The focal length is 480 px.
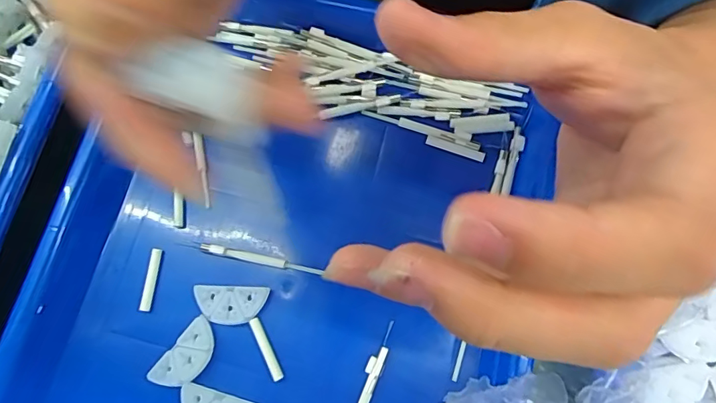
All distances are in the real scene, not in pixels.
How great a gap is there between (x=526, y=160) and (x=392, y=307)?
0.107 m

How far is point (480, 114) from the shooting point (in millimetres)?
274

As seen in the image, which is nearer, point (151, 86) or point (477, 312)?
point (477, 312)

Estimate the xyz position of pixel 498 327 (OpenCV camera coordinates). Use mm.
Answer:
(29, 26, 98)

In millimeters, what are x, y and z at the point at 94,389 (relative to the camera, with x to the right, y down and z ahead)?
(-135, 96, 244)

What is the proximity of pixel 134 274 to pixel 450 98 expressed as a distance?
0.202 m

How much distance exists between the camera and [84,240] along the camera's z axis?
0.838 ft

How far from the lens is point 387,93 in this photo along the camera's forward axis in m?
0.277

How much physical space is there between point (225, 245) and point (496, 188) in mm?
151

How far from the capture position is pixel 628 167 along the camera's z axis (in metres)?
0.120

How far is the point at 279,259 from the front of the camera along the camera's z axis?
0.259 meters

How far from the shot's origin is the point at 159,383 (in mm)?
243

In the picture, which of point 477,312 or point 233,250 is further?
point 233,250

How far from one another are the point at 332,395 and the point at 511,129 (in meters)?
0.173

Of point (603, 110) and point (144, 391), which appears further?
point (144, 391)

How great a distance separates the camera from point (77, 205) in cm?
25.3

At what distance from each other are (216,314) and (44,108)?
0.481 ft

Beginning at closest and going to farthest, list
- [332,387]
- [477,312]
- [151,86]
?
[477,312]
[151,86]
[332,387]

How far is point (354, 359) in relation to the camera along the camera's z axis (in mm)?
246

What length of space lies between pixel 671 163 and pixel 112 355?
0.852ft

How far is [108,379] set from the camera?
246mm

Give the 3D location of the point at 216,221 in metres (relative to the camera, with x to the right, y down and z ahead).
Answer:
(-0.079, 0.011, 0.269)

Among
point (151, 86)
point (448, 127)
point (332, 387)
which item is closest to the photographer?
point (151, 86)
